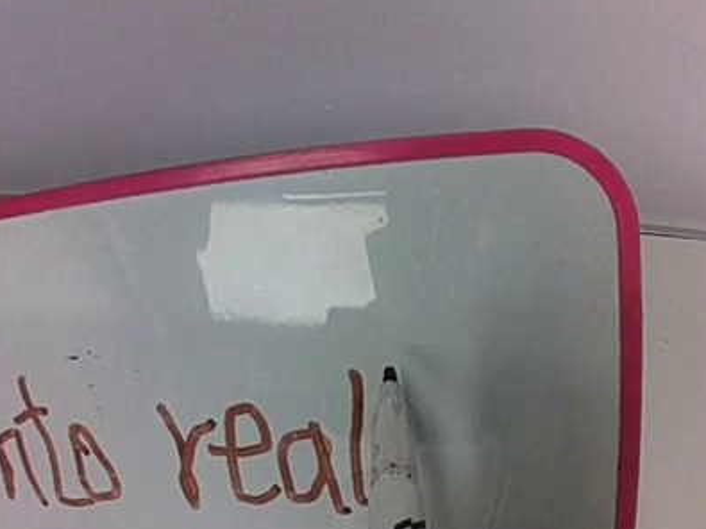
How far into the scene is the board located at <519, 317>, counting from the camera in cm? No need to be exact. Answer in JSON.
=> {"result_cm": 15}
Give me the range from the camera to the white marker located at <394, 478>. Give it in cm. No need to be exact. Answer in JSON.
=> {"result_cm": 11}
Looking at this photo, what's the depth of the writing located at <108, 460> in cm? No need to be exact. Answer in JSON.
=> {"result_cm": 17}
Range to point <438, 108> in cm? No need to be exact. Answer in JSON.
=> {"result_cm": 52}
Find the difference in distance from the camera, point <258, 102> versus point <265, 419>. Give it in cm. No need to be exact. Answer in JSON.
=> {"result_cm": 41}
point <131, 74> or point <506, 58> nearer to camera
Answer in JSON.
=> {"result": "point <506, 58>"}
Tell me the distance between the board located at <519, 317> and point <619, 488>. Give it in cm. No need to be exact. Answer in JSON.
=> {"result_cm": 6}
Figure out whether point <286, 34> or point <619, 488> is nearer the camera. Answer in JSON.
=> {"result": "point <619, 488>"}
